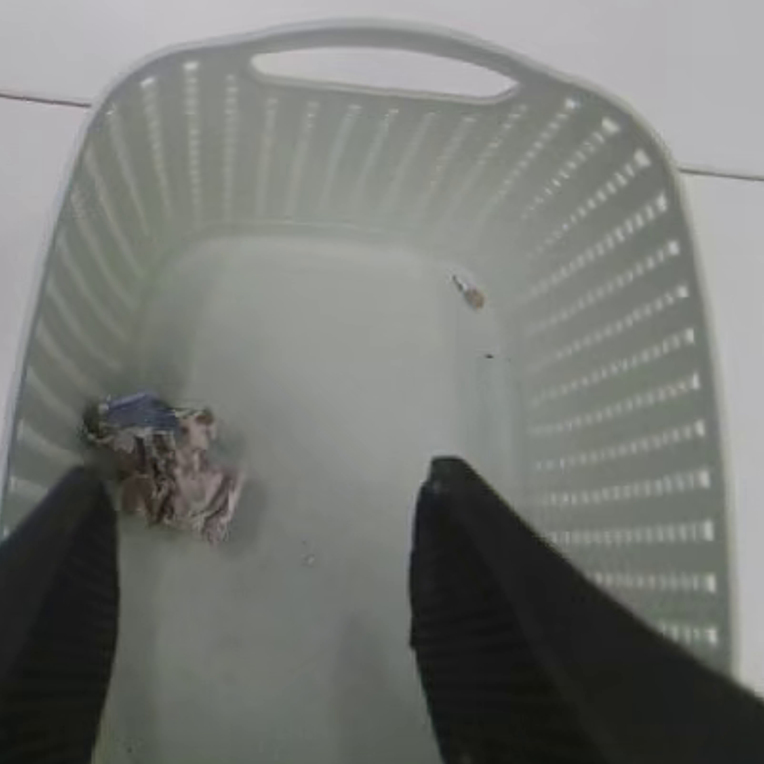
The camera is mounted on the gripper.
- Relative to my gripper, is the green basket @ (608, 423) on the left or the right?
- right
- What advance is still needed to bring the fingertips level with the green basket @ (608, 423) (metres)? A rough figure will do.
- around 0.11 m
